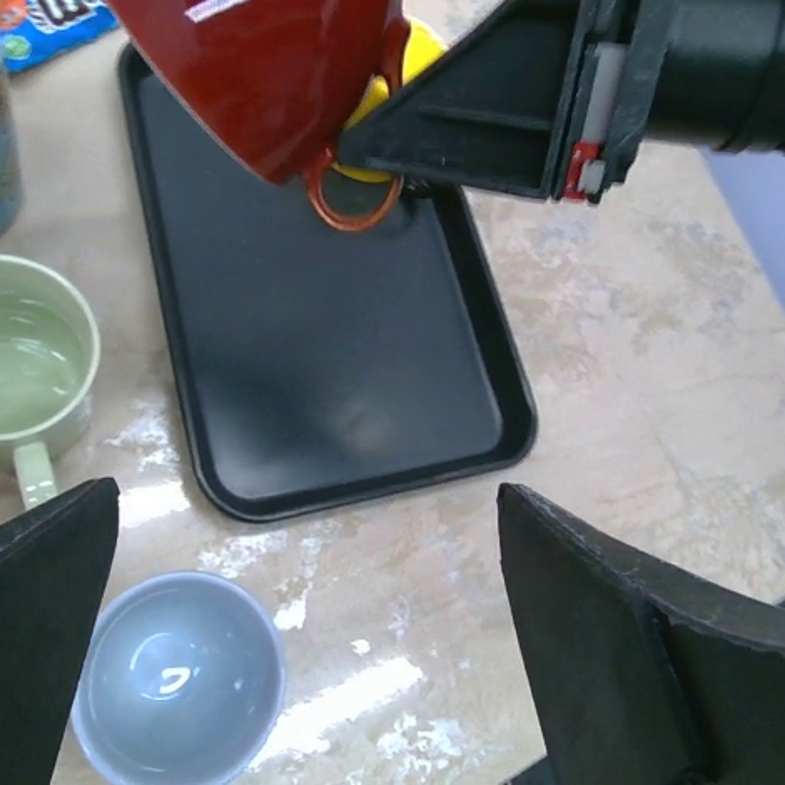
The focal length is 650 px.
Q1. To turn away from the red mug @ (x=273, y=62), should the wrist camera pan left or right?
A1. Right

Q2. Stitching this image onto the right end of a panorama, would the red mug @ (x=273, y=62) sit nearer the stitch line than the far edge?
A2. Yes

